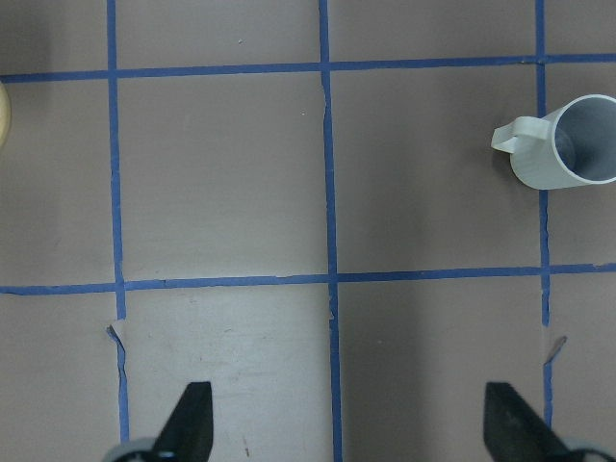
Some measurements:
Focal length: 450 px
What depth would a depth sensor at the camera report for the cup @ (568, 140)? 19.3 inches
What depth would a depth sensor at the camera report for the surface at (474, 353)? 19.9 inches
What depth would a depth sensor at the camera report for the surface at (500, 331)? 19.9 inches
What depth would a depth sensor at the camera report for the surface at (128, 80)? 19.8 inches
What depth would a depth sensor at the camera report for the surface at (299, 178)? 19.8 inches
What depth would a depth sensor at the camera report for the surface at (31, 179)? 19.8 inches
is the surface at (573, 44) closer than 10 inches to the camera No
